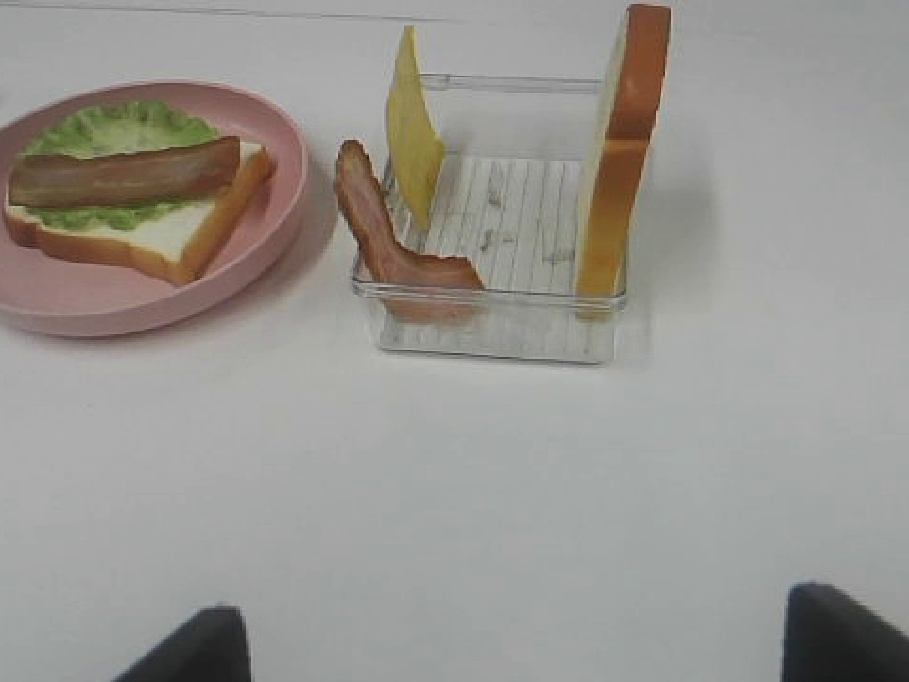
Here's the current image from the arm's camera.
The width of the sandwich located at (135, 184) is thirteen centimetres.
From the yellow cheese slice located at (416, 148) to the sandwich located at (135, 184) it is sixteen centimetres.
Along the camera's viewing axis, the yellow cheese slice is fifty-four centimetres out.
